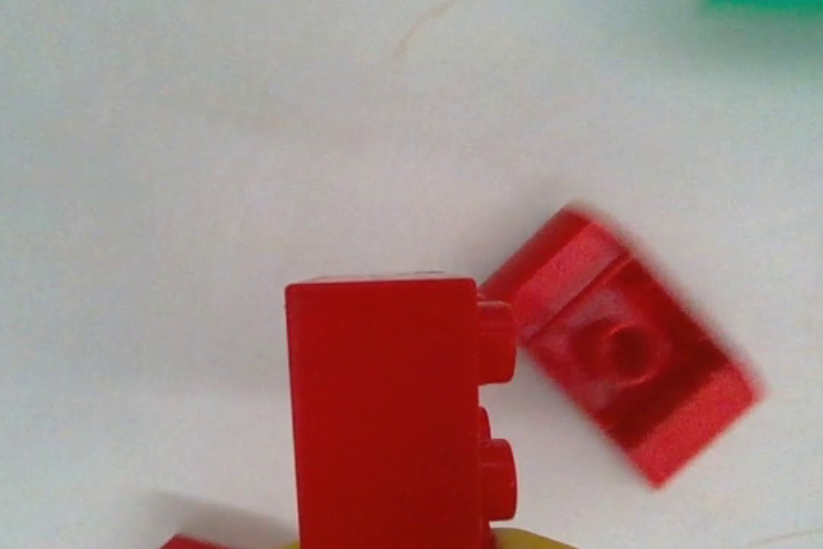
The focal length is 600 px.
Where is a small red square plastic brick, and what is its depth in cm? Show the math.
Location: (598, 321)
Endpoints: (526, 245), (710, 439)
Apparent span = sqrt((710 - 526)^2 + (439 - 245)^2) = 267 px
True span ≈ 5.7 cm
Depth = focal length * true span / apparent span = 600 * 5.7 / 267 = 12.8 cm
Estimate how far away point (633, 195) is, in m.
0.145
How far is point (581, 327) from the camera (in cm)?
12.7
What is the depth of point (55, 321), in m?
0.156
